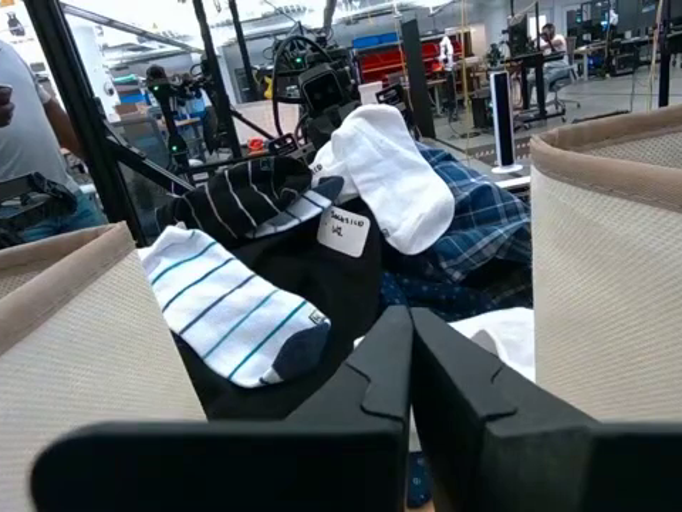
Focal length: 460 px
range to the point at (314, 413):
61 mm
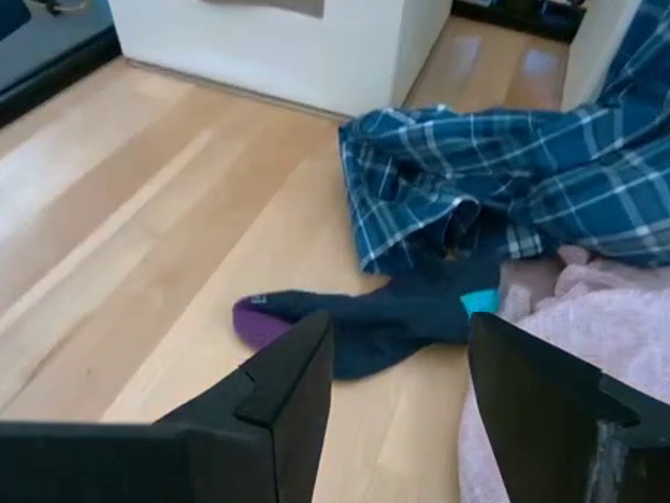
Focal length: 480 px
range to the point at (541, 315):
253 mm
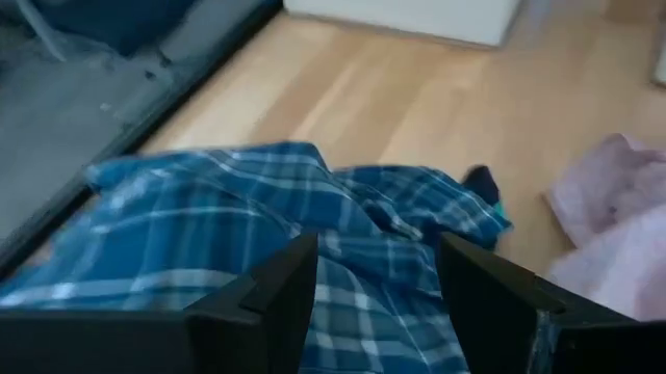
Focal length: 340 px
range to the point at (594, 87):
324 mm
